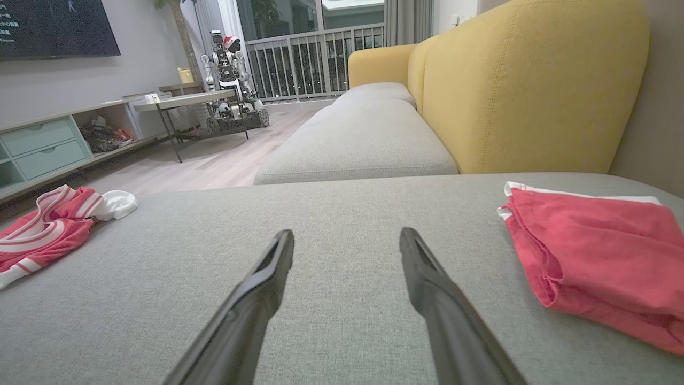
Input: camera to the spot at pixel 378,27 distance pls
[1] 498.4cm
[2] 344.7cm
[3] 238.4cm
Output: [2]
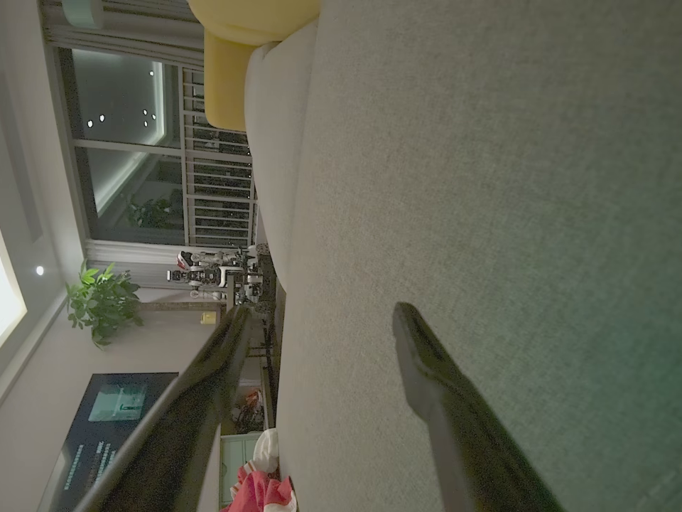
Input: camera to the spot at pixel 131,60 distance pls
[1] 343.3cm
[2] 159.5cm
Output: [1]
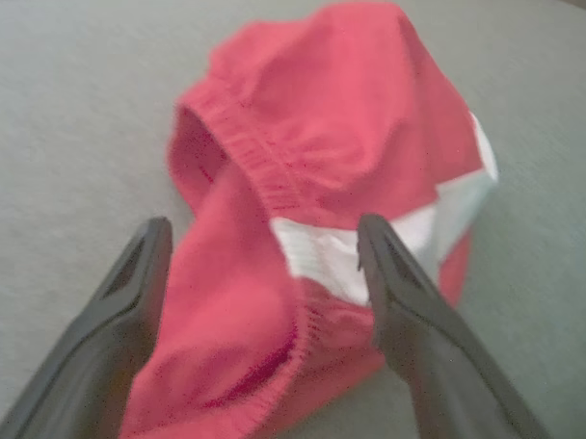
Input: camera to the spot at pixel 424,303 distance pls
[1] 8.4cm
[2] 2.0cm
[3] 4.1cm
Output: [1]
